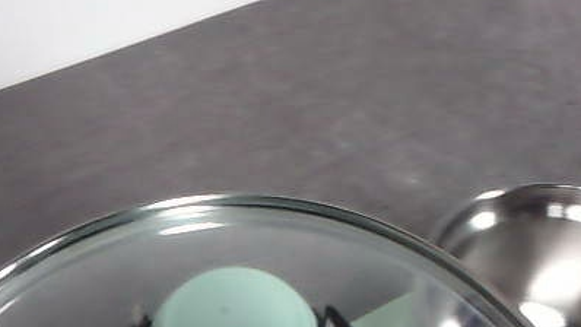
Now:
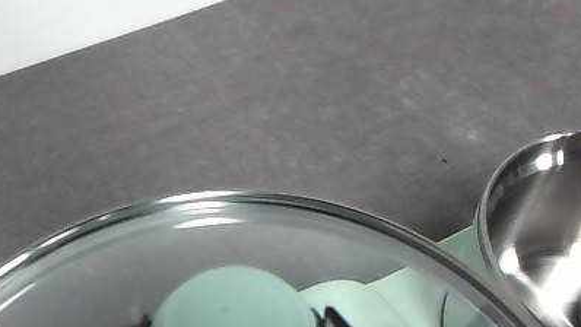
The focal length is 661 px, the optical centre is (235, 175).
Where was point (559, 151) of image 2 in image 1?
[506, 207]
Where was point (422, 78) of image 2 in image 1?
[358, 118]
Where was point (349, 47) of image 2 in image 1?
[282, 86]
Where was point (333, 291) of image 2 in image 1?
out of view
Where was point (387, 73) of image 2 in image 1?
[322, 114]
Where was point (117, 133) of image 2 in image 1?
[28, 186]
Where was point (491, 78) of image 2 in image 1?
[429, 117]
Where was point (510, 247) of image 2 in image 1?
[457, 315]
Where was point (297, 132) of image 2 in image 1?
[227, 179]
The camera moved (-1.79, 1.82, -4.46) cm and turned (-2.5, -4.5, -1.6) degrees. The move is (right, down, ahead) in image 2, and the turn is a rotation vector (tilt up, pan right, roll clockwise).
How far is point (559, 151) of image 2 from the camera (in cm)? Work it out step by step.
In image 1: (506, 207)
Lens distortion: small
With the camera's turn undone = (506, 207) rotated by (2.5, 4.5, 1.6) degrees = (568, 187)
Disparity in y = 187 - 151 = 36 px
Pixels from centre = 187 - 175 = 12 px
Depth = (focal length * move down - pixels from centre * move ahead) / disparity = (661 * 1.82 - 12 * (-4.46)) / 36 = (1203.02 - (-53.52)) / 36 = 1256.54 / 36 = 34.9 cm
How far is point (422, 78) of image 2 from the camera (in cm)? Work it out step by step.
In image 1: (358, 118)
Lens distortion: small
With the camera's turn undone = (358, 118) rotated by (2.5, 4.5, 1.6) degrees = (415, 92)
Disparity in y = 92 - 78 = 14 px
Pixels from centre = 92 - 175 = -83 px
Depth = (focal length * move down - pixels from centre * move ahead) / disparity = (661 * 1.82 - (-83) * (-4.46)) / 14 = (1203.02 - 370.18) / 14 = 832.84 / 14 = 59.5 cm
